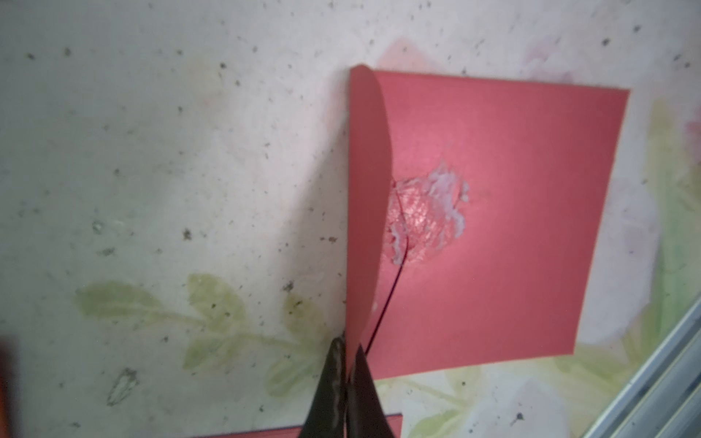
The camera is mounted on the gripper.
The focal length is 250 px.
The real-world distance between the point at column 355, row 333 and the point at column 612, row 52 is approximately 14.0 cm.
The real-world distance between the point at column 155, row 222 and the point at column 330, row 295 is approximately 6.3 cm.
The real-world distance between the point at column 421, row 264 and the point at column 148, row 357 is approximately 10.3 cm.
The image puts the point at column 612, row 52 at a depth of 9.4 cm.
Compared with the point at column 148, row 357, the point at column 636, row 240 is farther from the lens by 2.7 cm.
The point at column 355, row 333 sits 9.0 cm from the camera.
